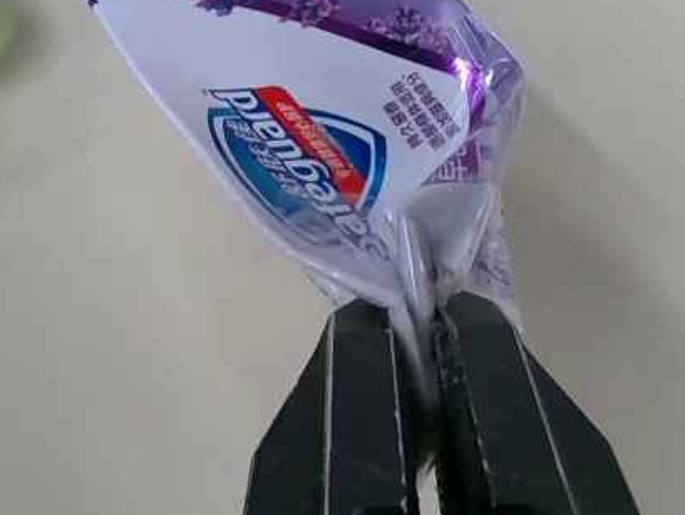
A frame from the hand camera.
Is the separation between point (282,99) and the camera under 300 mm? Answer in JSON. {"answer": true}
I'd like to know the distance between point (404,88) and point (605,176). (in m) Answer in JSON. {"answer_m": 0.105}
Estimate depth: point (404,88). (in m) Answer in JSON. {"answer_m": 0.119}
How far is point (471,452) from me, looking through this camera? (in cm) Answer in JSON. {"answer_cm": 6.4}
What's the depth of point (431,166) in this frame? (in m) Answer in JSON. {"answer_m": 0.109}
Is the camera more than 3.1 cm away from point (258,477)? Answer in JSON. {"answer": true}
